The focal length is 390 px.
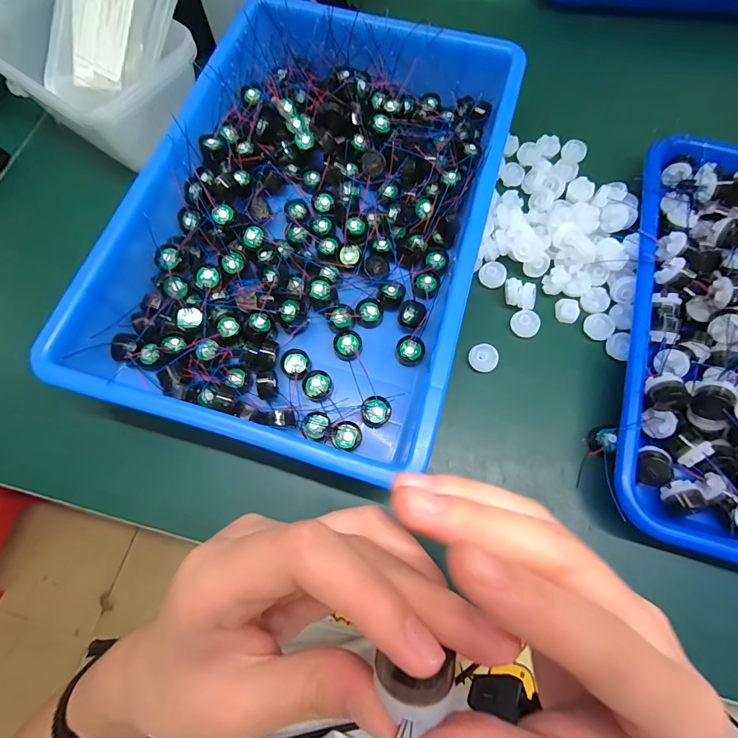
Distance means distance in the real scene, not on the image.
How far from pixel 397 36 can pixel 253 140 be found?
0.151 meters

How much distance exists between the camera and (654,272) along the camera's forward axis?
28.8 centimetres

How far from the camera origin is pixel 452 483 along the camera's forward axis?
13.0 cm

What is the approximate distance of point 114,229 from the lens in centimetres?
26.1

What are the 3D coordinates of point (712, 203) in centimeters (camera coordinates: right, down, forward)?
(27.6, -13.2, 31.1)

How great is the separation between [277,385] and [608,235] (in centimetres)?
28.9

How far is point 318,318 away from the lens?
29.8 cm

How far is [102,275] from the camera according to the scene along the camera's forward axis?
259 millimetres

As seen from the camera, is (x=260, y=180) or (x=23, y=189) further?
(x=23, y=189)

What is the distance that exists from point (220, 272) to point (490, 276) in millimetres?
211

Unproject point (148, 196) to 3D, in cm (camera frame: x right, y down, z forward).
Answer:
(-15.8, -12.3, 27.8)

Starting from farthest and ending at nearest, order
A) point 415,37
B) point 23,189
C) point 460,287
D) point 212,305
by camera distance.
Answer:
1. point 23,189
2. point 415,37
3. point 212,305
4. point 460,287

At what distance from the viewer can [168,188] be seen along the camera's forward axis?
28.9cm

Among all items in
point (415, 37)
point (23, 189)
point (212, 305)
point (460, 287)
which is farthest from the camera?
point (23, 189)

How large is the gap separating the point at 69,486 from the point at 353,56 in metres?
0.586

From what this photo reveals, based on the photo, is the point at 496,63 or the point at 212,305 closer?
the point at 212,305

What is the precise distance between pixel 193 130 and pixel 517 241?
0.269 metres

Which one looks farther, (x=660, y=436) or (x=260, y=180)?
(x=260, y=180)

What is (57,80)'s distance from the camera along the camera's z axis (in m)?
0.346

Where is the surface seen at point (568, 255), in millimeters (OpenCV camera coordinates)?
(157, -90, 306)

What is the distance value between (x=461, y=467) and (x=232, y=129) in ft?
1.055

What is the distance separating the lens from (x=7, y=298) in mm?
375

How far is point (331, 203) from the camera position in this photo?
327 millimetres
